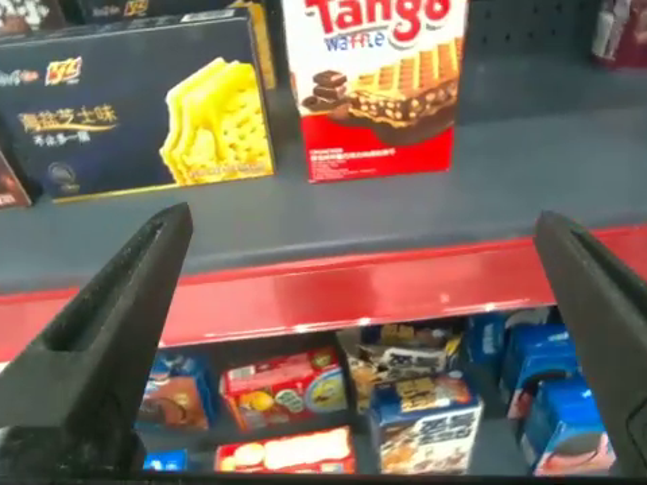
Give me the range from the camera to pixel <175, 392>.
Answer:
About 22 inches
How far from the camera would you say pixel <263, 290> is?
Answer:
About 10 inches
I wonder if pixel <425, 402> is further away from the camera than pixel <437, 247>. Return a boolean.
Answer:
True
Guess how far the wafer box near <378, 82> is from the lens.
Answer:
About 10 inches
How far is pixel <272, 130> from me, looking through this camera?
Answer:
About 14 inches
camera to pixel <547, 338> longer than camera to pixel <151, 260>? Return a boolean.
Answer:
True
How much distance lies between pixel <425, 402> and the wafer box near <378, 82>, point to point?
Answer:
About 13 inches
